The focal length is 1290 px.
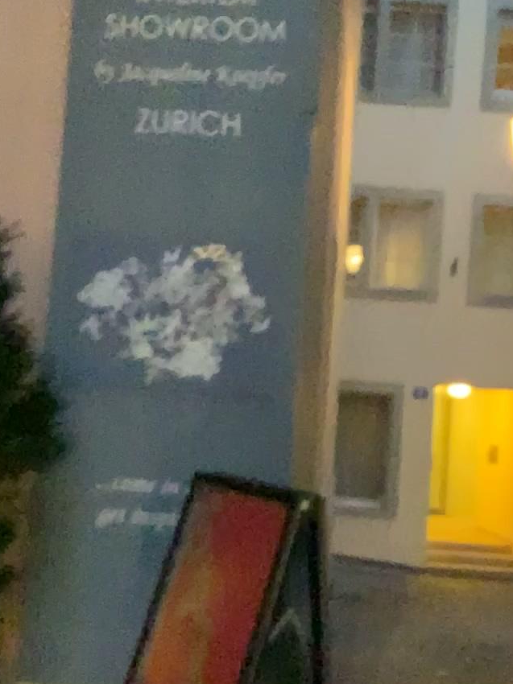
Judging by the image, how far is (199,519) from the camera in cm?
345

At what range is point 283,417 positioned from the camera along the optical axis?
413 centimetres

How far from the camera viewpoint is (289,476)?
4077 millimetres

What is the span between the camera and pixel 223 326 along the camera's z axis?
4.17m

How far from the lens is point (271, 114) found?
4193 mm

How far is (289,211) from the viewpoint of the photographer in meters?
4.16

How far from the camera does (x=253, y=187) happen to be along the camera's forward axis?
4.19m

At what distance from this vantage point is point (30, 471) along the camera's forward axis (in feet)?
12.9
